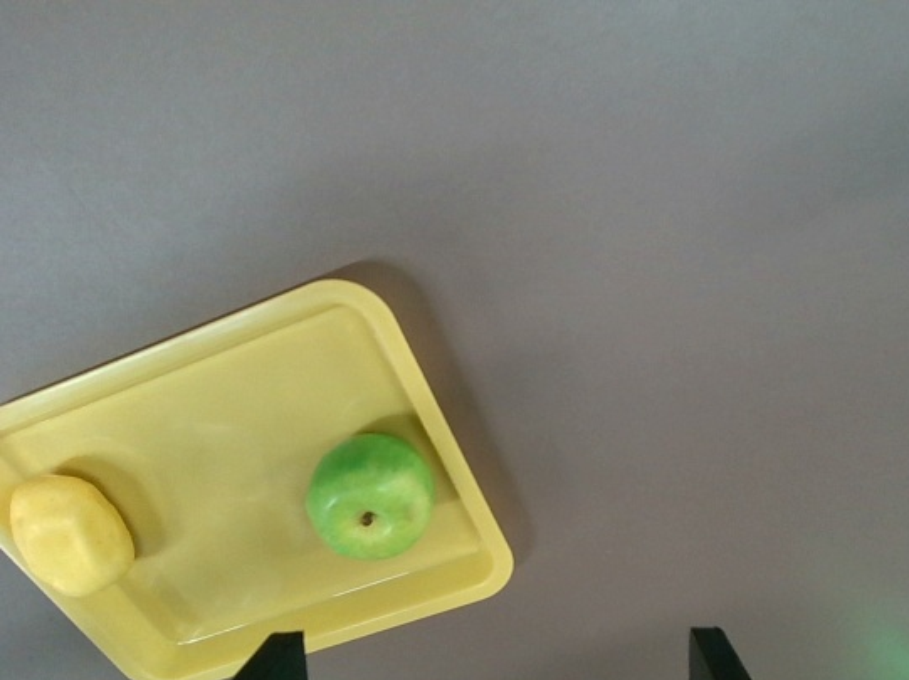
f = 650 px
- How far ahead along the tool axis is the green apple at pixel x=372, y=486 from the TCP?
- Estimated 23.3 cm.
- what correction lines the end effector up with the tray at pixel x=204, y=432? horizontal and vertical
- About 21.9 cm left and 0.9 cm up.
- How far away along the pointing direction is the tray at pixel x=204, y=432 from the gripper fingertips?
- 28.6 cm.
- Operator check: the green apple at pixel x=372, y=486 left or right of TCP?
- The answer is left.
